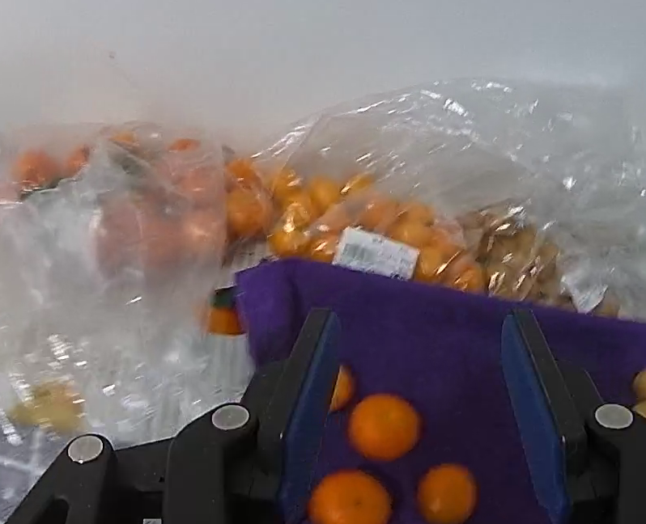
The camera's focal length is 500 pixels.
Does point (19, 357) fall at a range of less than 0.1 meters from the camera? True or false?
False

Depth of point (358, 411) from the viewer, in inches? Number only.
10.8

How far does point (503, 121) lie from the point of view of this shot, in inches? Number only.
12.7

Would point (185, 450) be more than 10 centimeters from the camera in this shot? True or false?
False

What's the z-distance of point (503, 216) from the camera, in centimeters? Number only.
38.9

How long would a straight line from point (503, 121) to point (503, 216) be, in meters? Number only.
0.093

